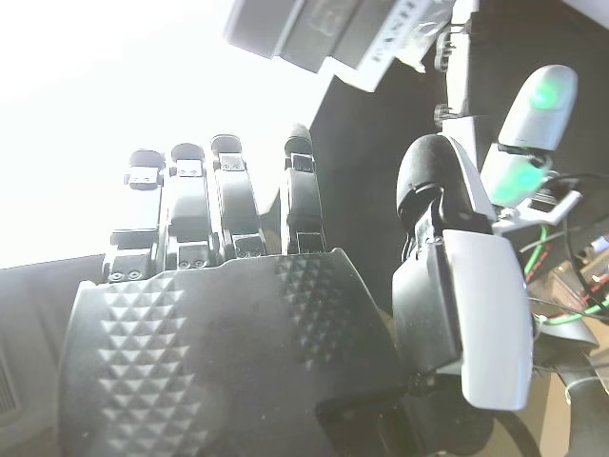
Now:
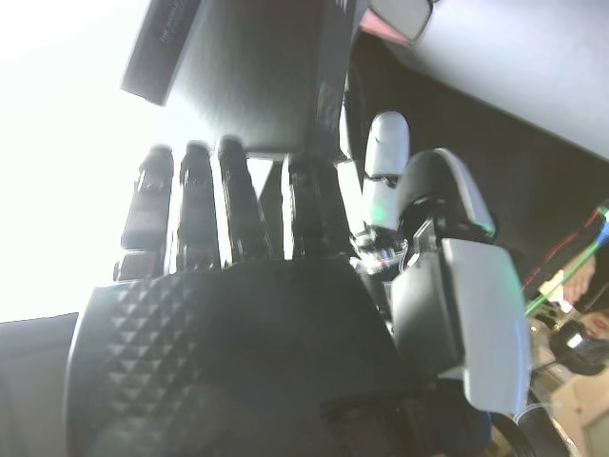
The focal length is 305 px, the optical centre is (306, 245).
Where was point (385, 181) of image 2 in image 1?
[529, 155]
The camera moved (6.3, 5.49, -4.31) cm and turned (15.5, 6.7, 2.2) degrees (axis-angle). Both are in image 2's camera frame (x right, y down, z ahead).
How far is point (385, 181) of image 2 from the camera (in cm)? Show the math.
In image 1: (529, 155)
Lens distortion: too large to triangulate
Depth ≈ 29.8 cm
